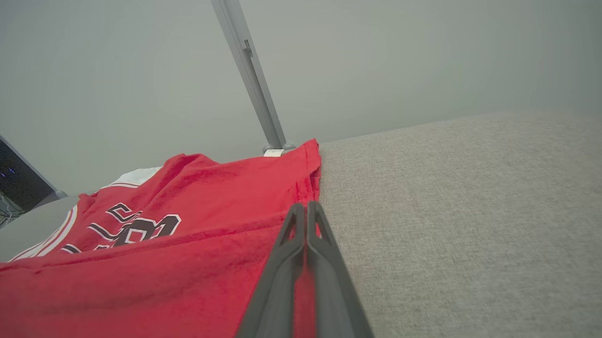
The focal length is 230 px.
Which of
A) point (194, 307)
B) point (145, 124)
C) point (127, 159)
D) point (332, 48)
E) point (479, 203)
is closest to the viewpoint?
point (194, 307)

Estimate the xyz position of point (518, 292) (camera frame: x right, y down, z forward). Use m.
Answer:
(0.119, 0.058, 0.123)

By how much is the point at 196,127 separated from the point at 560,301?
762 millimetres

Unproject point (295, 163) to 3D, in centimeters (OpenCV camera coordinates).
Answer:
(-0.7, -3.0, 28.7)

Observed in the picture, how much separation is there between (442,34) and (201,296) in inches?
23.21

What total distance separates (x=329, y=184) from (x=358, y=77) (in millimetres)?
391

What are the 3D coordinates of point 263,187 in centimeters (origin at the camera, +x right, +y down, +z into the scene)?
(-4.2, 0.0, 25.7)

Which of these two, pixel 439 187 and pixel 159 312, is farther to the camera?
pixel 439 187

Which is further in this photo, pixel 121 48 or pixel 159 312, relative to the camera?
pixel 121 48

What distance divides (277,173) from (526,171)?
23.6cm

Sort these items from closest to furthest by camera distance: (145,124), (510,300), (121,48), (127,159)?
(510,300)
(121,48)
(145,124)
(127,159)

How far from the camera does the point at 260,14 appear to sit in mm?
486

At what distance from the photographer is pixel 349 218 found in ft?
0.641

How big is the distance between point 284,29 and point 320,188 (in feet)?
1.411

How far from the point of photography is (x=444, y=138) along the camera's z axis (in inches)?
10.65

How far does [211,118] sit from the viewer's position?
2.180 feet

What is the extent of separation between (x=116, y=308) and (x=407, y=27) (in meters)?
0.604

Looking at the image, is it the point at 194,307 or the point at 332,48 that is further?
the point at 332,48

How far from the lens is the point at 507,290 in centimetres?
12.5

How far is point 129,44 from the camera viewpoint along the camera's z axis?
0.559 meters

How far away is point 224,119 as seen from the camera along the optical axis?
2.168 ft

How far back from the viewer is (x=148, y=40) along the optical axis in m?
0.552

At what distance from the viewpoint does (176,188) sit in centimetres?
27.9
